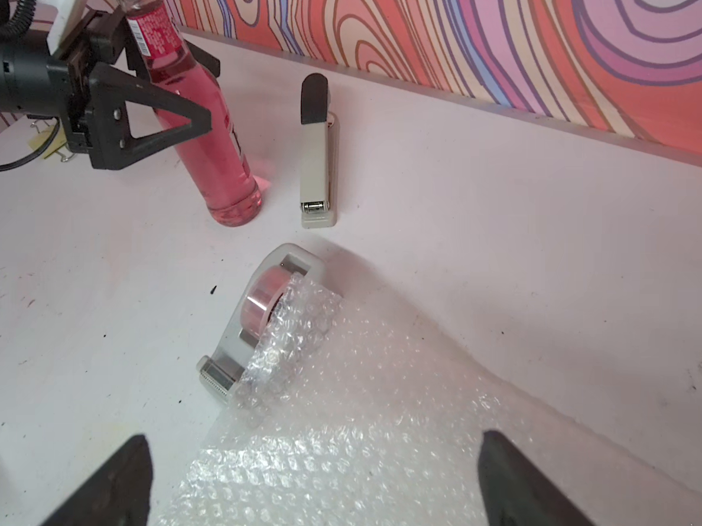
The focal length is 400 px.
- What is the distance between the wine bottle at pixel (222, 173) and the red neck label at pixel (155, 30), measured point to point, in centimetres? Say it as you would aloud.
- eleven centimetres
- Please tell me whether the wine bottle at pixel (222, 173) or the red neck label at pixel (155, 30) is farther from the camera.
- the wine bottle
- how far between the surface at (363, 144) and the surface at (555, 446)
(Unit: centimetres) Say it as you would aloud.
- thirty centimetres
